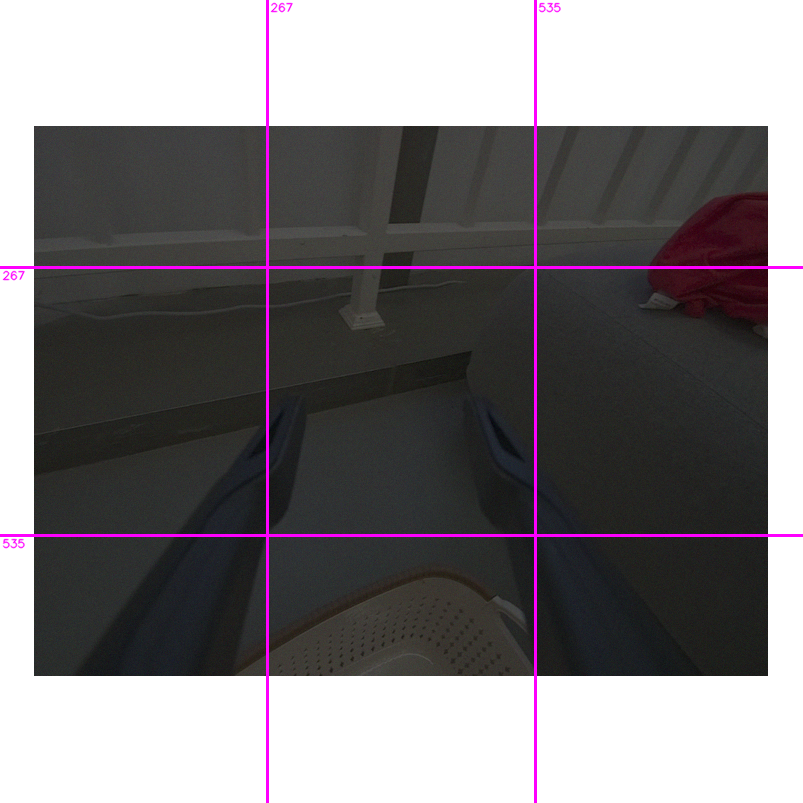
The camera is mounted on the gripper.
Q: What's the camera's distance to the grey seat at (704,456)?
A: 37.1 centimeters
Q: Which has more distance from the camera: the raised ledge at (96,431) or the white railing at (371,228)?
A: the white railing
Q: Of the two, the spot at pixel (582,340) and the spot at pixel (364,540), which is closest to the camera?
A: the spot at pixel (582,340)
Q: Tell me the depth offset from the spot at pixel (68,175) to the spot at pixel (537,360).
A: -8.0 centimeters
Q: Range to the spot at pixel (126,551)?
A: 46.5 centimeters
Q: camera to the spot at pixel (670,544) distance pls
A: 40.4 centimeters
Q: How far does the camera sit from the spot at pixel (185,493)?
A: 53.4 centimeters
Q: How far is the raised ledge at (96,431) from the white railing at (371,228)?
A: 51.7 centimeters
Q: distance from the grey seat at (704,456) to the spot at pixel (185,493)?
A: 60.3 centimeters
